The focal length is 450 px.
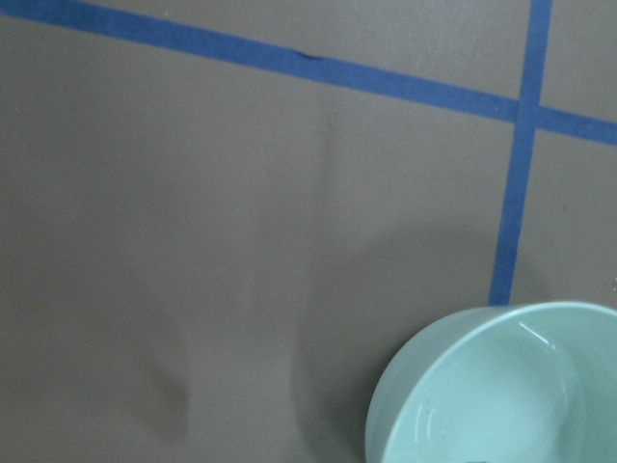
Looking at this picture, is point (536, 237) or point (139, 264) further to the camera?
point (536, 237)

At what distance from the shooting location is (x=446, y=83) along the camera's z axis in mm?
183

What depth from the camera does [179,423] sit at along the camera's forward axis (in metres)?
0.169

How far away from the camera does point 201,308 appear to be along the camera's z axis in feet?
0.553

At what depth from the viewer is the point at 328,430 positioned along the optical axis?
0.180 metres

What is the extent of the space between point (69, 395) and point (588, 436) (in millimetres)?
208

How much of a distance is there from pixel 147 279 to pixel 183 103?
0.066 m

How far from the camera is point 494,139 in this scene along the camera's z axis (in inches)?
7.41

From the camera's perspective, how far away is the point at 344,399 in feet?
0.592

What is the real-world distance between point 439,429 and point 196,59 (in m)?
0.174

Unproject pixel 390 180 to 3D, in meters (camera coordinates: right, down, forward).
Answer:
(0.033, -0.021, 0.180)

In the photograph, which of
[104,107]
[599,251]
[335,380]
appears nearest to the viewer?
[104,107]

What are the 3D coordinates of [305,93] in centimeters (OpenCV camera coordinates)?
(-0.1, -5.4, 17.2)

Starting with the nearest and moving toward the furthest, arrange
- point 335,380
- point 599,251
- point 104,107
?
1. point 104,107
2. point 335,380
3. point 599,251

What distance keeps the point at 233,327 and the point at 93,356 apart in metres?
0.051

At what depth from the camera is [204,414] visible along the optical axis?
17.0cm

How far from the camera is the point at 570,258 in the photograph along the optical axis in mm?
198

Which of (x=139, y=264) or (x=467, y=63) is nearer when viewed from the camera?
(x=139, y=264)

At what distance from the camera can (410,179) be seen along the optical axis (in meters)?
0.182

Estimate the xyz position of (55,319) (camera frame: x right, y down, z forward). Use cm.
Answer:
(-9.0, 3.1, 15.9)

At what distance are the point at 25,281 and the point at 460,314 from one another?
0.162 meters

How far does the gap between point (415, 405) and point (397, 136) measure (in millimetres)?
109
